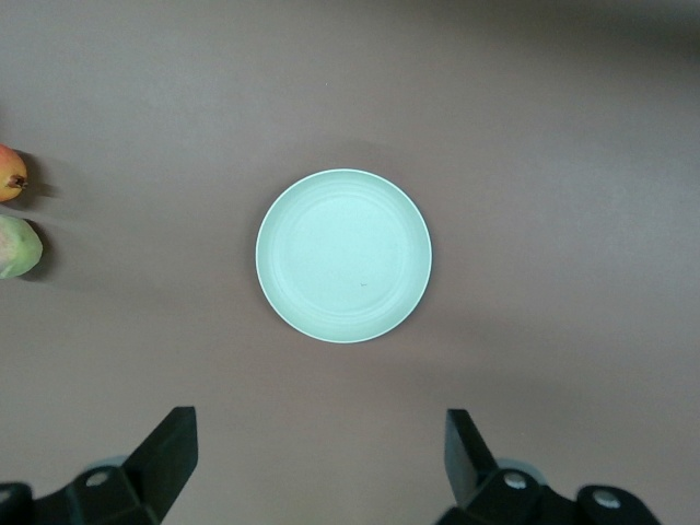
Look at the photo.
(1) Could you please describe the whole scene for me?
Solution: An empty, pale mint-coloured plate sits near the middle of a plain greyish surface. Two rounded objects that look like fruit, one orange-red and one pale green, are partly visible at the left edge. Two black gripper fingers reach in from the bottom of the view.
(2) In terms of distance to the camera, which is greater: the point at (592, 436) or the point at (132, 479)?
Solution: The point at (592, 436).
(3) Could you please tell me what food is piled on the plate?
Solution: None; the plate is empty.
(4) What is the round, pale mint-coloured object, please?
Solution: A plate.
(5) Quick one: depth of the point at (224, 44) (millimetres)?
Solution: About 529mm.
(6) Can you measure the point at (98, 32) to the green plate at pixel (345, 255) (millimetres)?
Solution: About 419mm.
